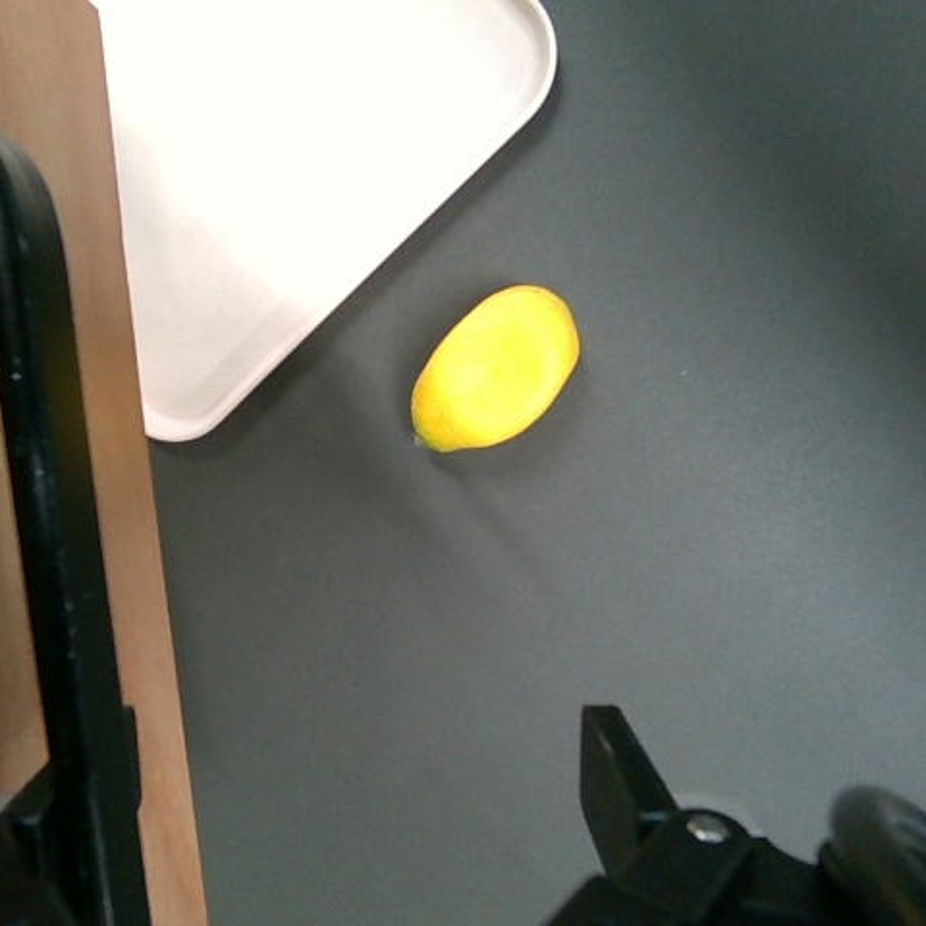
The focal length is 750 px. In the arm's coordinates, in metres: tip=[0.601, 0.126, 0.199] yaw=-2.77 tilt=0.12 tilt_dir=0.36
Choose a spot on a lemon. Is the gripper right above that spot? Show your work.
Lemon: at (498, 367)
Going straight down, the gripper lands at: (435, 515)
Gap right in the image: about 0.030 m
Gap up in the image: about 0.072 m
Image right, in the arm's axes = (cos(yaw), sin(yaw)) = (cos(-2.77), sin(-2.77)) = (-0.932, -0.363)
Image up, in the arm's axes = (-sin(yaw), cos(yaw)) = (0.363, -0.932)
Move = gap right * image right + gap up * image up = 0.030 * (-0.932, -0.363) + 0.072 * (0.363, -0.932) = (-0.002, -0.078) m
Goal = tip + move = (0.601, 0.126) + (-0.002, -0.078) = (0.599, 0.048) m
Distance to move = sqrt((-0.002)^2 + (-0.078)^2) = 0.078 m
Lined up (within 0.02 m)? 0.078 >= 0.02, so no
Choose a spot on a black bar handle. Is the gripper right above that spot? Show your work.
Black bar handle: at (45, 521)
Going straight down, the gripper lands at: (435, 515)
Gap right in the image: about -0.034 m
Gap up in the image: about 0.052 m
Image right, in the arm's axes = (cos(yaw), sin(yaw)) = (cos(-2.77), sin(-2.77)) = (-0.932, -0.363)
Image up, in the arm's axes = (-sin(yaw), cos(yaw)) = (0.363, -0.932)
Move = gap right * image right + gap up * image up = -0.034 * (-0.932, -0.363) + 0.052 * (0.363, -0.932) = (0.051, -0.036) m
Goal = tip + move = (0.601, 0.126) + (0.051, -0.036) = (0.652, 0.090) m
Distance to move = sqrt(0.051^2 + (-0.036)^2) = 0.062 m
Lined up (within 0.02 m)? 0.062 >= 0.02, so no
